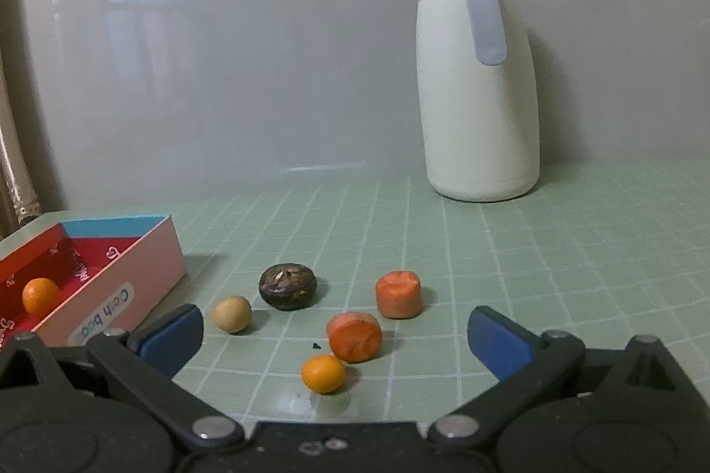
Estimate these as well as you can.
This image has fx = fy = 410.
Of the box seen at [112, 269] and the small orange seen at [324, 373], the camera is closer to the small orange.
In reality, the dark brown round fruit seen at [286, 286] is 4 cm wide.
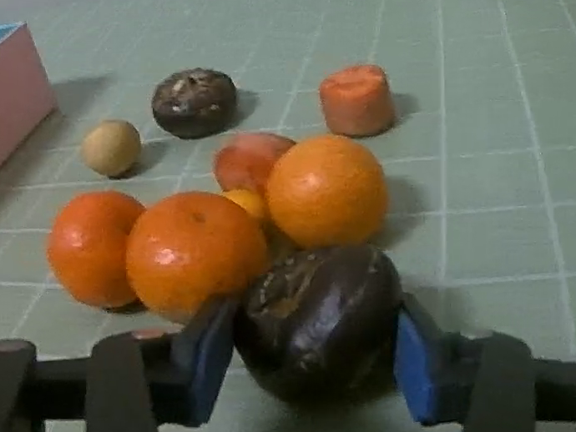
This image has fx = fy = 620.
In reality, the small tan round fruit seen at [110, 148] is 3 cm wide.
